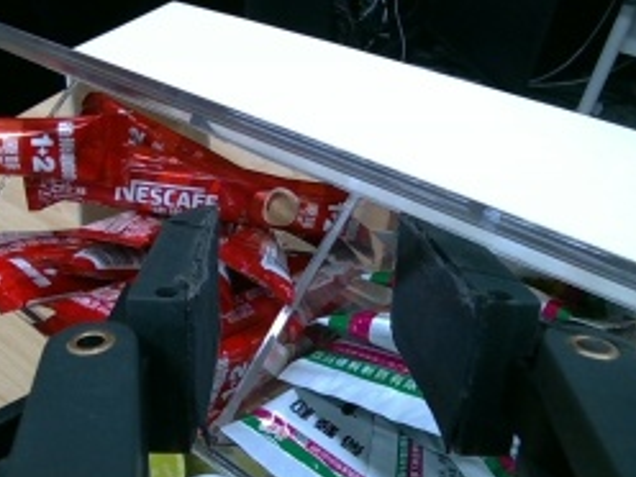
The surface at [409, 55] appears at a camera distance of 196.9 centimetres.
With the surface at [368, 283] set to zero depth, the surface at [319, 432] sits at -2.8 centimetres.
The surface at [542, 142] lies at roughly 17.5 centimetres from the camera.
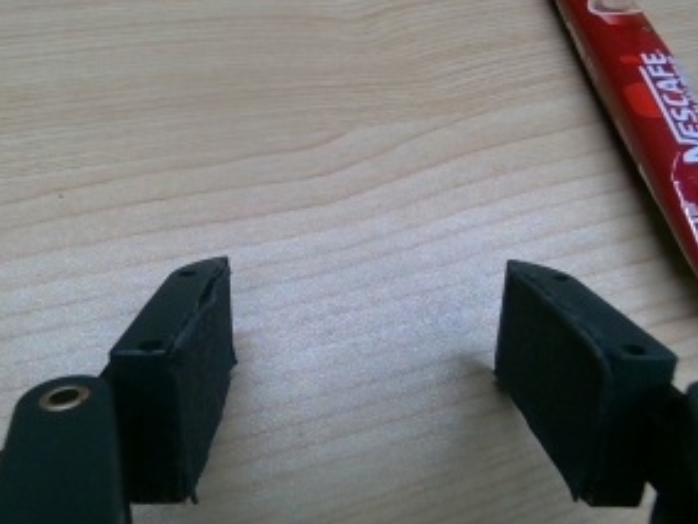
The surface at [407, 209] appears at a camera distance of 13.3 centimetres.
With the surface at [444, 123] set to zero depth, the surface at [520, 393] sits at -5.6 centimetres.
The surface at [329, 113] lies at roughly 14.8 centimetres from the camera.
